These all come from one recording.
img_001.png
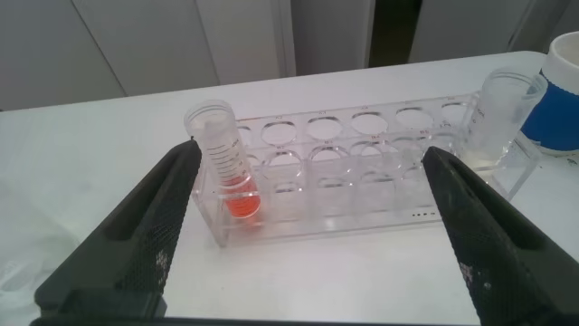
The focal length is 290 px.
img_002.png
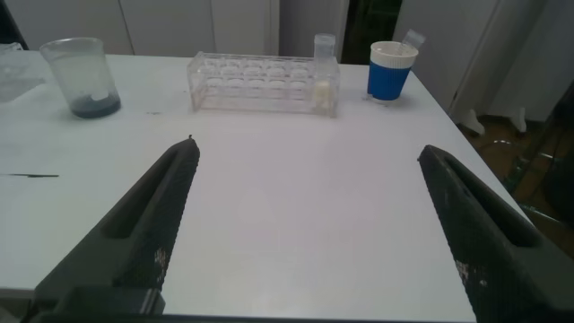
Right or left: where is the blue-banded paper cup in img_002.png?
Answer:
Right
